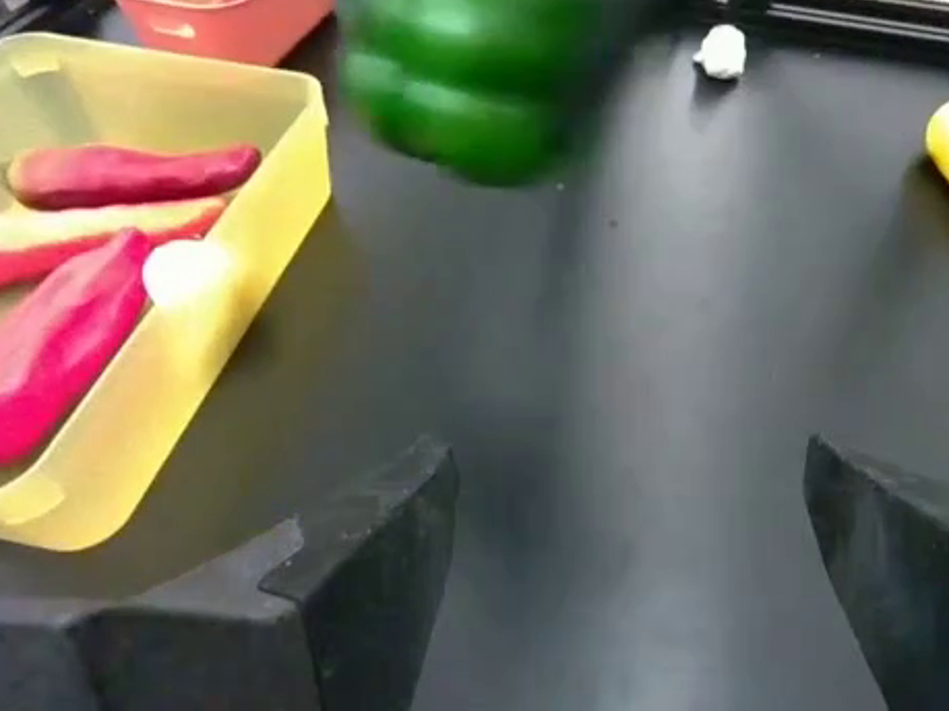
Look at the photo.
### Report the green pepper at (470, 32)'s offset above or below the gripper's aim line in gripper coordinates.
Move 7.3 cm up.

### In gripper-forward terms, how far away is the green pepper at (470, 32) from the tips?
It's 9.2 cm.

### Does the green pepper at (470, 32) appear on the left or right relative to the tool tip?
For the green pepper at (470, 32), it's left.

